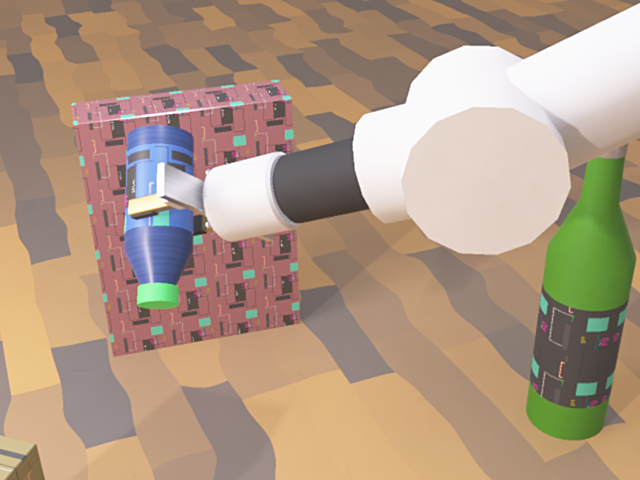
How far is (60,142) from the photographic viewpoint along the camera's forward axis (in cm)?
146.0

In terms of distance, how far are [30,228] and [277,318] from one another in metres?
0.423

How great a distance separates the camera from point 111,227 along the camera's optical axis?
88.6 cm

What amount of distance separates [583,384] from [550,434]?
70mm

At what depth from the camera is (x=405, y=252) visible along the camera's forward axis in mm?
1141

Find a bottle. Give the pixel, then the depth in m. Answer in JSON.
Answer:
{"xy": [583, 308], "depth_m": 0.765}

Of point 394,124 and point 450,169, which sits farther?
point 394,124

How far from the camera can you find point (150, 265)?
2.119ft

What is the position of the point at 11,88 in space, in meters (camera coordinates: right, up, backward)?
(-0.586, 0.288, -1.680)

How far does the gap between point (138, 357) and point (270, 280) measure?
166 mm

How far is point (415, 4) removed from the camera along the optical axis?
2.126 meters

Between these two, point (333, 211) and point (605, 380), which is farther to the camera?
point (605, 380)

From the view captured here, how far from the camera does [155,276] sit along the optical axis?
0.647 meters

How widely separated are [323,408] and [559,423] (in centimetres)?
22.8

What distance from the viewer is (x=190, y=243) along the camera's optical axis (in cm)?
66.2

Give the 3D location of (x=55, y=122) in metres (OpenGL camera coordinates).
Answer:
(-0.458, 0.204, -1.533)

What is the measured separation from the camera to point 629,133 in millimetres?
523

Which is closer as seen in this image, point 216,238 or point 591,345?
point 591,345
